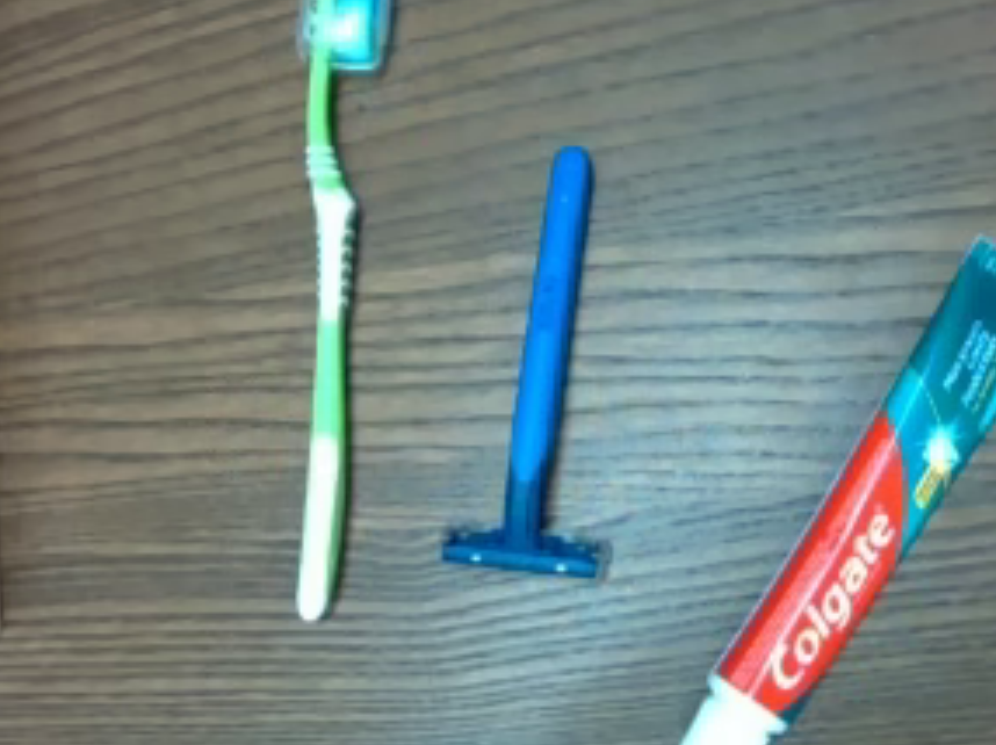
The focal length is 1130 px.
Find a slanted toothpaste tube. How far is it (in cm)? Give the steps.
Pixel: (994, 328)
Opposite edges: (826, 498), (907, 552)
Apparent span = √((907 − 826)² + (552 − 498)²) = 97 px
Physical span ≈ 2.3 cm
Distance = focal length × physical span ÷ apparent span = 1130 × 2.3 ÷ 97 = 26.8 cm
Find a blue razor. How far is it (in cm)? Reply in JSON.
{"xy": [520, 548], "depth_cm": 29.0}
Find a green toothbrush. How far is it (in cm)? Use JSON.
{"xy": [343, 36], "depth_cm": 31.8}
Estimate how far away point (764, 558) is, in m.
0.288
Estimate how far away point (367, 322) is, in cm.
31.6
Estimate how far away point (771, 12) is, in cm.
30.7
